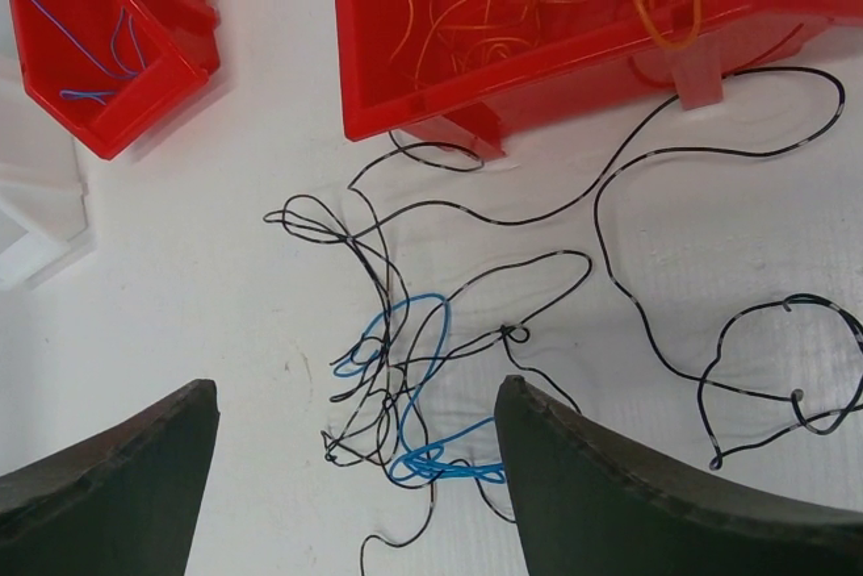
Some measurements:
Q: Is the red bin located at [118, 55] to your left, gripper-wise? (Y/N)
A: Y
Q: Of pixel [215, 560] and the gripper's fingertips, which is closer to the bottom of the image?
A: Pixel [215, 560]
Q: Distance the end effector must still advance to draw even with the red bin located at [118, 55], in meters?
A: Approximately 0.366 meters
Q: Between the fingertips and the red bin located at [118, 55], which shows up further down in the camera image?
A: The fingertips
